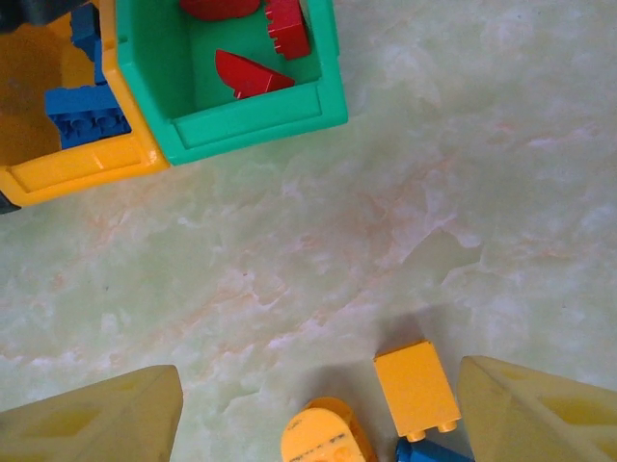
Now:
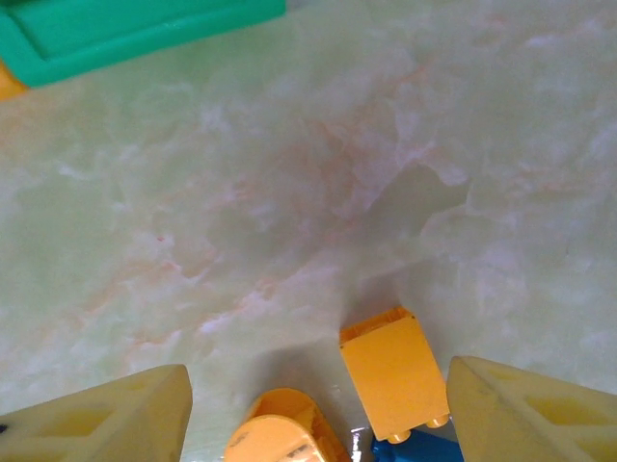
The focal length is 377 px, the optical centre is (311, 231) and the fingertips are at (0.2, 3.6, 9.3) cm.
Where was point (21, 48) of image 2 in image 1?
[174, 142]
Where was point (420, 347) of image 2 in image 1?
[435, 366]
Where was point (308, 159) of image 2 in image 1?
[358, 222]
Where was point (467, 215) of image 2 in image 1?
[480, 271]
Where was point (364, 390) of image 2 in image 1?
[391, 395]
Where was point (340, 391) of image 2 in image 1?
[374, 405]
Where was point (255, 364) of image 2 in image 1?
[308, 376]
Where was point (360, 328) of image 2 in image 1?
[391, 350]
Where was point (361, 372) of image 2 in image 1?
[389, 381]
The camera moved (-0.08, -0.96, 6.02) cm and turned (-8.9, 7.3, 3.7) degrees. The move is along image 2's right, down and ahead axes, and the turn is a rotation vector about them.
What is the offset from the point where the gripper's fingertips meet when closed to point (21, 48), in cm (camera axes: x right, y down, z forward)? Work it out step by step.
In image 1: (174, 142)
Lens distortion: small
With the camera's turn undone = (174, 142) rotated by (8.9, -7.3, -3.7) degrees = (100, 82)
Shift in x = 100 - 21 = 79 px
Pixels from centre = 100 - 311 = -211 px
Depth = (focal length * move right - pixels from centre * move ahead) / shift = (377 * (-0.08) - (-211) * 6.02) / 79 = (-30.16 - (-1270.22)) / 79 = 1240.06 / 79 = 15.7 cm
Right of the camera = (x - centre x) * depth / focal length = (21 - 311) * 15.7 / 377 = -12.1 cm
Down from the camera = (y - centre y) * depth / focal length = (48 - 231) * 15.7 / 377 = -7.6 cm
From the fingertips = (right, down, depth) - fingertips = (-12.1, -7.6, 15.7) - (0.2, 3.6, 9.3) = (-12.3, -11.2, 6.4) cm
Between the fingers? no
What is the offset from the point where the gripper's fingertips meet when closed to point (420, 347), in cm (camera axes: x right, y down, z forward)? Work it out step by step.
In image 1: (435, 366)
Lens distortion: small
With the camera's turn undone = (435, 366) rotated by (8.9, -7.3, -3.7) degrees = (386, 294)
Shift in y = 294 - 347 = -53 px
Pixels from centre = 294 - 231 = 63 px
Depth = (focal length * move down - pixels from centre * move ahead) / shift = (377 * (-0.96) - 63 * 6.02) / (-53) = (-361.92 - 379.26) / (-53) = -741.18 / (-53) = 14.0 cm
Right of the camera = (x - centre x) * depth / focal length = (420 - 311) * 14.0 / 377 = 4.0 cm
Down from the camera = (y - centre y) * depth / focal length = (347 - 231) * 14.0 / 377 = 4.3 cm
From the fingertips = (right, down, depth) - fingertips = (4.0, 4.3, 14.0) - (0.2, 3.6, 9.3) = (3.8, 0.7, 4.7) cm
Between the fingers? no
